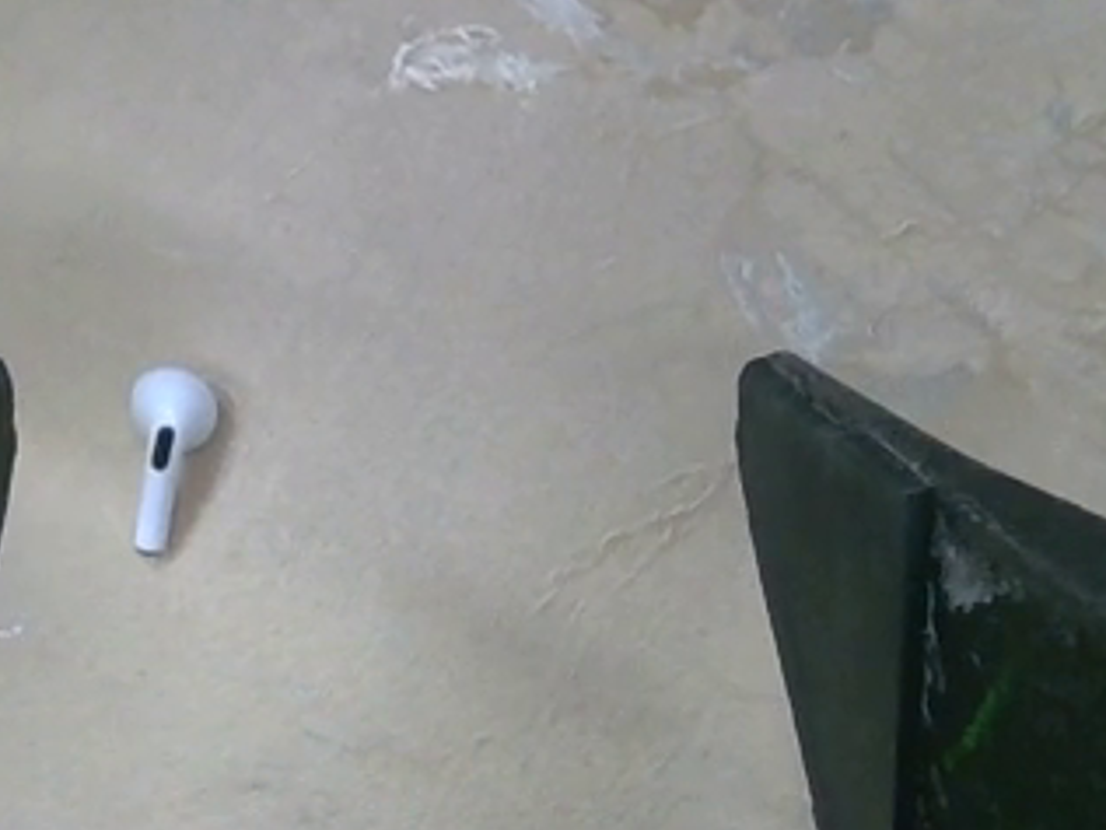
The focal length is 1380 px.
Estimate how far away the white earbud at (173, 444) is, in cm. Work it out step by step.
Actual size ≈ 2.6 cm
Opposite edges: (173, 369), (173, 516)
Apparent size = 516 − 369 = 147 px
Depth = focal length × actual size / apparent size = 1380 × 2.6 / 147 = 24.4 cm
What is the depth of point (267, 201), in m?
0.27
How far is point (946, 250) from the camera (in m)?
0.24
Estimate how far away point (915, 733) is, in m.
0.10
